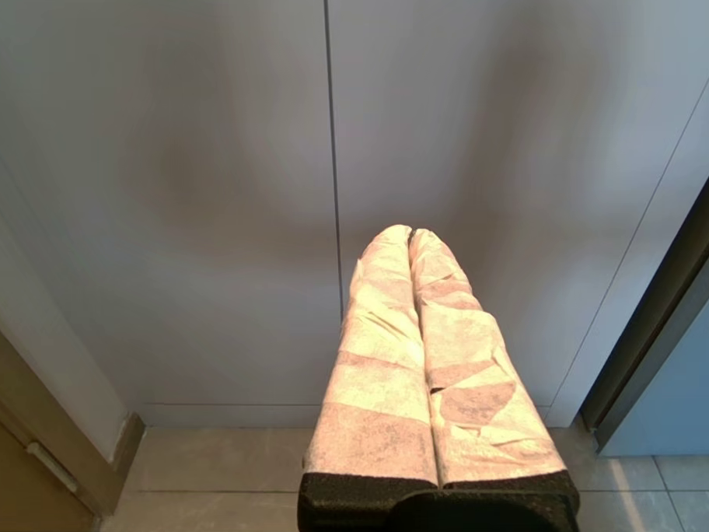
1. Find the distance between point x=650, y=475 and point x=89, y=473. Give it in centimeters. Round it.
122 cm
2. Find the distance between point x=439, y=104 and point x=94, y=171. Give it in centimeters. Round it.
48 cm
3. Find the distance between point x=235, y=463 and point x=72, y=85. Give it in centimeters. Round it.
90 cm
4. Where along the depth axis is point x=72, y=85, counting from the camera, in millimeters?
627 mm
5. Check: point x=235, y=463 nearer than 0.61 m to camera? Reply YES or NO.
NO
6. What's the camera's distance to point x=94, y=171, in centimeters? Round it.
72 cm
